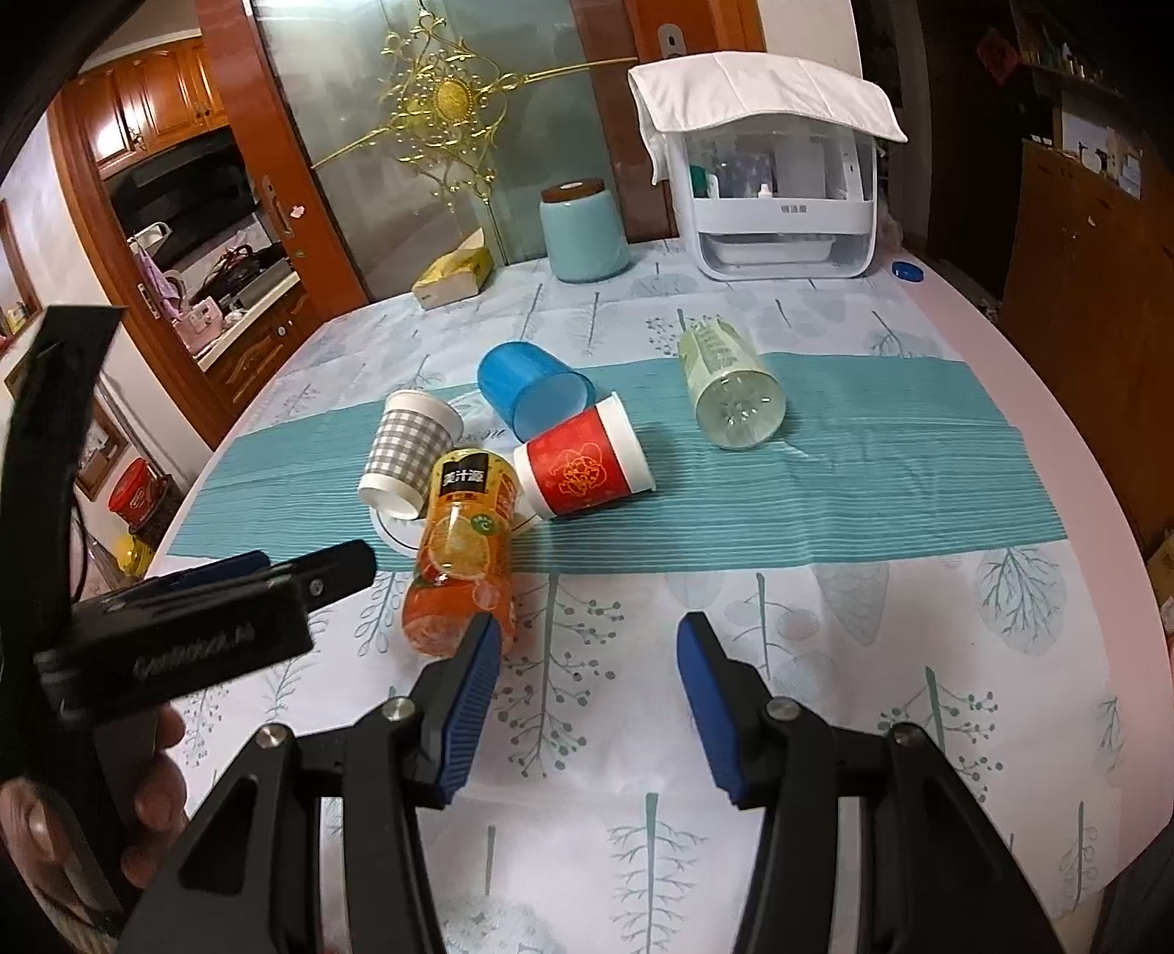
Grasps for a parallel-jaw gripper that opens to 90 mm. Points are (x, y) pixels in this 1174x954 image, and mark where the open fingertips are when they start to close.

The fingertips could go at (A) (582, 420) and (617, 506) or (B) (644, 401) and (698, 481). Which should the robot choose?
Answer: A

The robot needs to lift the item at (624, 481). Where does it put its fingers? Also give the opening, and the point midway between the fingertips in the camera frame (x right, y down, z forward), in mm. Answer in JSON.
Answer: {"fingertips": [[514, 494], [642, 441]], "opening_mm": 90, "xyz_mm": [-6, -24, 288]}

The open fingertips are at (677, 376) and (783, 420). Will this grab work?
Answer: No

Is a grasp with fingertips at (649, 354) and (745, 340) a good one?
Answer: No

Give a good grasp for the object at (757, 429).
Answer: [[661, 379], [765, 360]]

